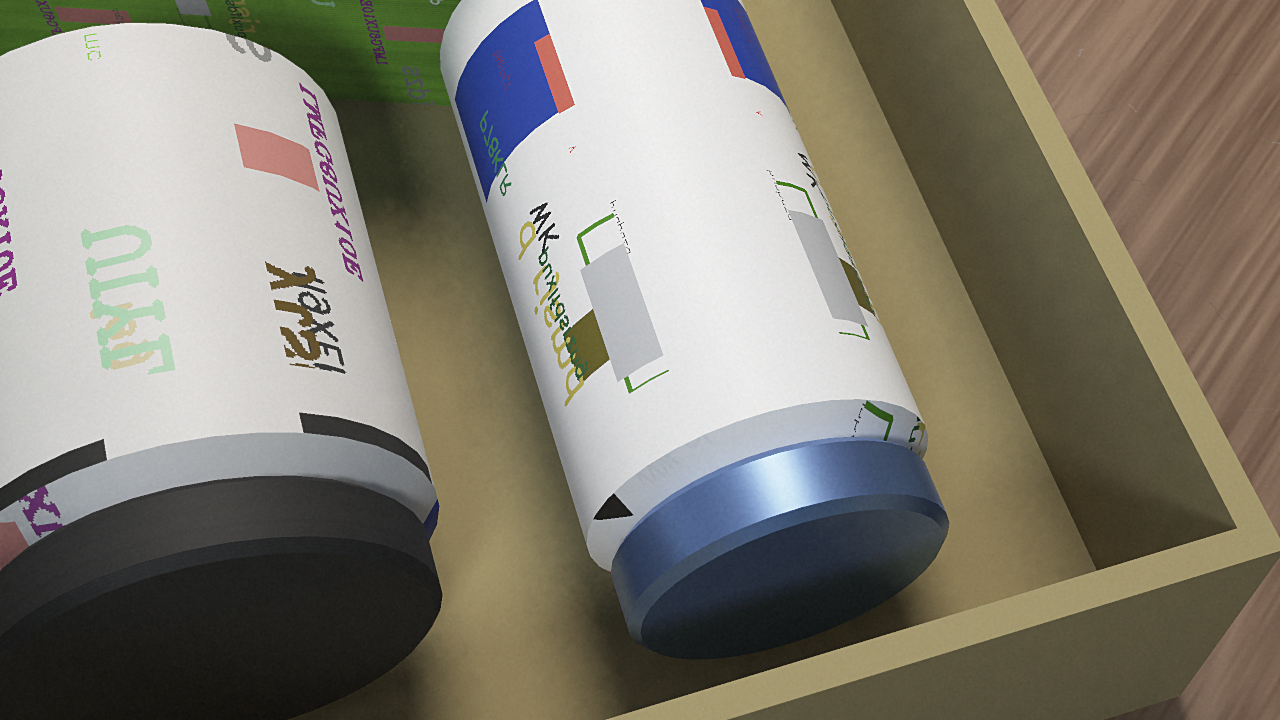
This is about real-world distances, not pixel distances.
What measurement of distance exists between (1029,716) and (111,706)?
0.171m

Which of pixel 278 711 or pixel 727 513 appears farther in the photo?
pixel 278 711

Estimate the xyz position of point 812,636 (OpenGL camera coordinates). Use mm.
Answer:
(36, -57, -353)

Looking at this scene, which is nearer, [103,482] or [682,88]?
[103,482]

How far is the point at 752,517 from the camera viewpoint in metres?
0.296

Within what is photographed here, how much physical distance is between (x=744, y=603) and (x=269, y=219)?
0.372ft

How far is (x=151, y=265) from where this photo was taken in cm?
29.9

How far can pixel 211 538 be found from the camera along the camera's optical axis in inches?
10.90

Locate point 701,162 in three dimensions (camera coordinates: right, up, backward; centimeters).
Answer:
(1.2, 3.8, -32.9)

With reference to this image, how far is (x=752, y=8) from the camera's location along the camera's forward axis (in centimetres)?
43.7

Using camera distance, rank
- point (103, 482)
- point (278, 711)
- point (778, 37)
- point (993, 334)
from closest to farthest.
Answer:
point (103, 482) → point (278, 711) → point (993, 334) → point (778, 37)

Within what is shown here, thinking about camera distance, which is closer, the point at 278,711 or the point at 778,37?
the point at 278,711

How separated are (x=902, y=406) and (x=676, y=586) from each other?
0.177 ft

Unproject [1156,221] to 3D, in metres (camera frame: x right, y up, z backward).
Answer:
(0.122, 0.033, -0.403)

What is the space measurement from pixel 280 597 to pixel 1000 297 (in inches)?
6.61

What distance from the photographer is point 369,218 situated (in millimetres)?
410

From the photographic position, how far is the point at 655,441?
1.004 ft

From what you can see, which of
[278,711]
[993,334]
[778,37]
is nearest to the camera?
[278,711]

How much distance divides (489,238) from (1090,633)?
17.7cm

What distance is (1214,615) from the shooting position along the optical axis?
0.303m

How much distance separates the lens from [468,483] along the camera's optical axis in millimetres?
374

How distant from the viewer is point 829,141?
41.5 centimetres

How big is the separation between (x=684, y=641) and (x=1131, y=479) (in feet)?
0.296
